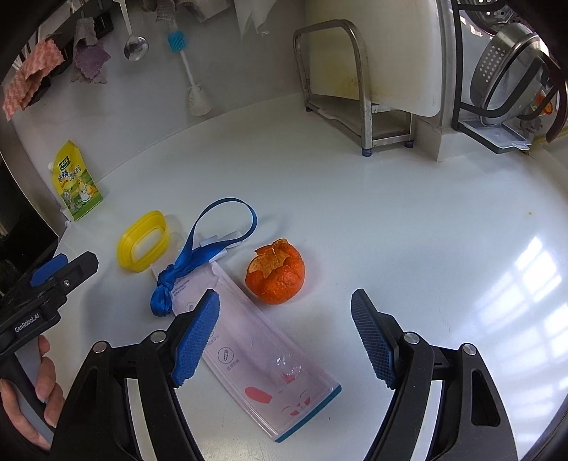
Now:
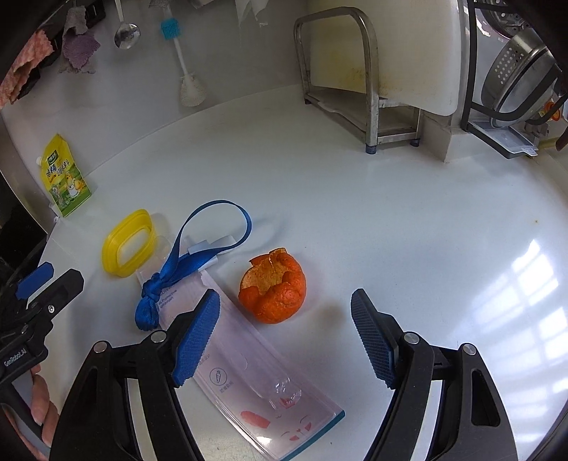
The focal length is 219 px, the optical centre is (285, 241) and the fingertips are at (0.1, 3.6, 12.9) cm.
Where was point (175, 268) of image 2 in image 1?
[188, 259]
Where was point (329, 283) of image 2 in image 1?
[326, 270]
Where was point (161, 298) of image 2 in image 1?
[174, 288]
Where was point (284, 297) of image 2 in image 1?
[285, 278]
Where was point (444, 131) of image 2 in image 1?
[435, 132]
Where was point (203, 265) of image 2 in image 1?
[214, 256]
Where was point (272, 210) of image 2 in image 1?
[274, 209]
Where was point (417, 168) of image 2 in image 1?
[412, 169]
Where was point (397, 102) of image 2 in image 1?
[388, 107]
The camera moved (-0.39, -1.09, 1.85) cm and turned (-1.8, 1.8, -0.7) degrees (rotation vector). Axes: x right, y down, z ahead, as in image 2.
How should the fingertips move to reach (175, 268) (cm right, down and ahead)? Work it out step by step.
Match in image 1: (188, 259)
Lens distortion: too large to triangulate
Depth by eye: about 13.7 cm
Right of the camera: about -7.6 cm
Down from the camera: about 1.9 cm
From the fingertips = (right, down, depth) - fingertips = (-7.6, 1.9, 13.7) - (0.1, 3.6, 12.9) = (-7.7, -1.7, 0.8) cm
Between the fingers? no
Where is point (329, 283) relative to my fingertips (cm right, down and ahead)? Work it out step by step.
Match in image 1: (326, 270)
Lens distortion: small
Corrected for the turn = (326, 270) rotated by (1.8, -1.8, 0.7) degrees = (318, 263)
Parallax in y = 263 - 283 = -20 px
Pixels from centre = 263 - 241 = 22 px
Depth = (focal length * move down - pixels from centre * move ahead) / parallax = (219 * (-1.09) - 22 * 1.85) / (-20) = (-238.71 - 40.7) / (-20) = -279.41 / (-20) = 14.0 cm
Right of the camera = (x - centre x) * depth / focal length = (329 - 285) * 14.0 / 219 = 2.8 cm
Down from the camera = (y - centre y) * depth / focal length = (283 - 241) * 14.0 / 219 = 2.7 cm
From the fingertips = (right, down, depth) - fingertips = (2.8, 2.7, 14.0) - (0.1, 3.6, 12.9) = (2.7, -0.9, 1.1) cm
Between the fingers? maybe
